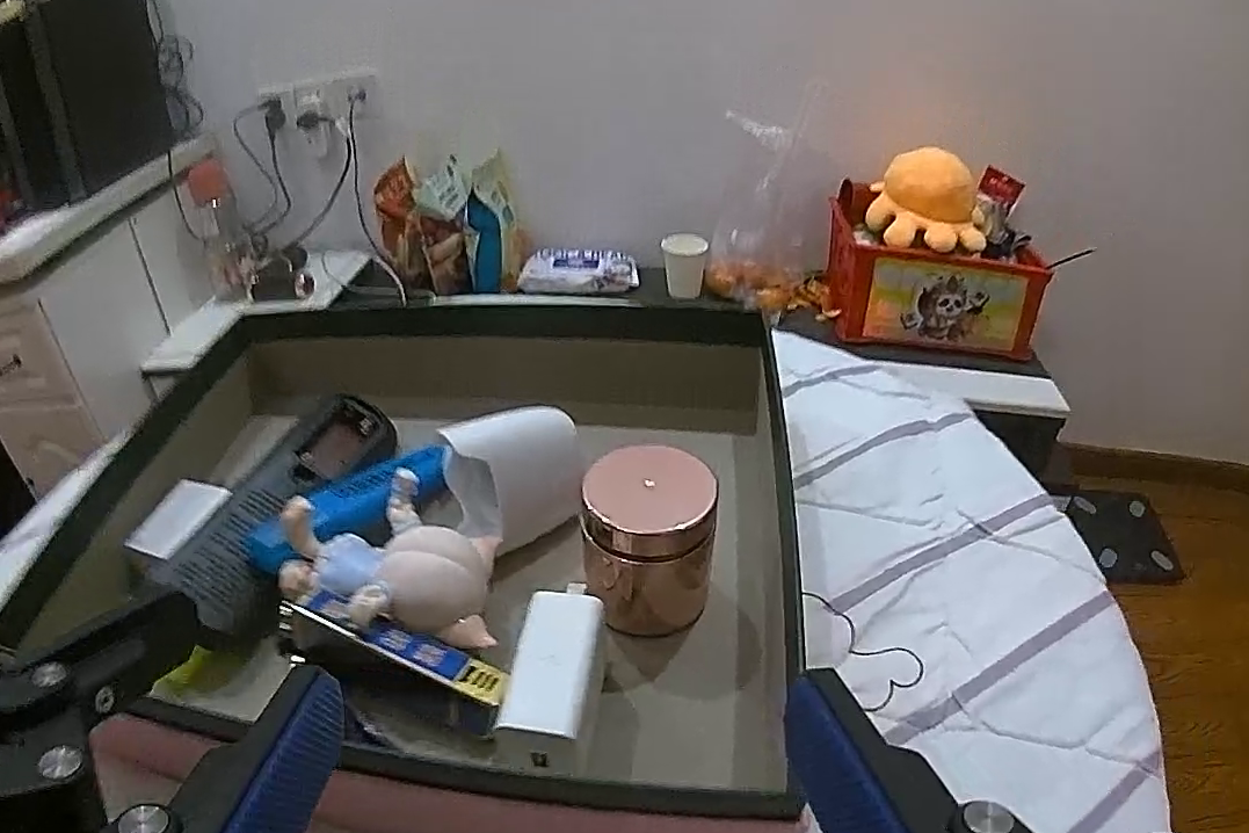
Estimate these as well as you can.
Of the orange plush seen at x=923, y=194 and the rose-gold jar, the more compact one in real life is the rose-gold jar.
In the photo, the rose-gold jar appears, relative to the orange plush, more to the left.
Pushing the orange plush to the rose-gold jar moves it, in depth from the camera, closer
The orange plush is the target; the vertical direction the rose-gold jar needs to travel in the image is up.
